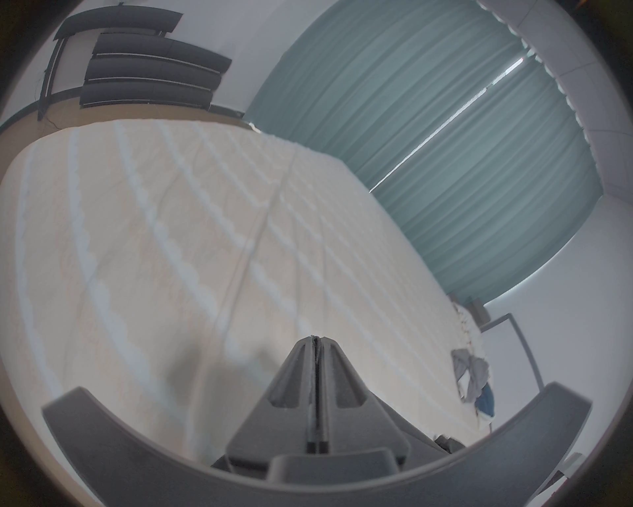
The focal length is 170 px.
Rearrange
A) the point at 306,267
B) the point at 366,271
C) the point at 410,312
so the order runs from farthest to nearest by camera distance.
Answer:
1. the point at 410,312
2. the point at 366,271
3. the point at 306,267

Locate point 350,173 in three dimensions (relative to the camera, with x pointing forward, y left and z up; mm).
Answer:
(1083, -237, 541)

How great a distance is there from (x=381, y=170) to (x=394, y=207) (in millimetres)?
331

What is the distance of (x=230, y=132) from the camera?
334mm

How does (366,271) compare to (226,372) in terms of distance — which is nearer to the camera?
(226,372)

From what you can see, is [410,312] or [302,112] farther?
[302,112]

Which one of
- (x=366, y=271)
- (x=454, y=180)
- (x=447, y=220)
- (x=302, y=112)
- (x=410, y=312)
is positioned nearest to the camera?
(x=366, y=271)

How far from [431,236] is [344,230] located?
1307mm

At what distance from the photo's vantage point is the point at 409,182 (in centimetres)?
123.8

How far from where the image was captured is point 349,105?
1.171m

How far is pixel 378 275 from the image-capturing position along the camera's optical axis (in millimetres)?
422

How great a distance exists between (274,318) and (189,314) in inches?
3.37

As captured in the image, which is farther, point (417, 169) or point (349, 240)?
point (417, 169)

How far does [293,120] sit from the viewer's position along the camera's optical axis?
1.416 metres

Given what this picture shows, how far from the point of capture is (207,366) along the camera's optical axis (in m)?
0.107

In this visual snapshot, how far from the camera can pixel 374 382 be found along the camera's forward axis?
0.691 feet

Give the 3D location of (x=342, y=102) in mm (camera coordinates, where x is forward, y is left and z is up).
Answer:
(1180, -236, 1320)

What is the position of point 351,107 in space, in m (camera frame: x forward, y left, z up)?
(1.172, -0.309, 1.258)

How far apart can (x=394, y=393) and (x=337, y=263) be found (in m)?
0.254

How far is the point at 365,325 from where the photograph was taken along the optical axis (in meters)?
0.273

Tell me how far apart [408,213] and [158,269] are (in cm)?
157.6

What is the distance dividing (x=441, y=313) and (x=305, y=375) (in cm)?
96.0

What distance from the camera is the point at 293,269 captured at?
0.236m
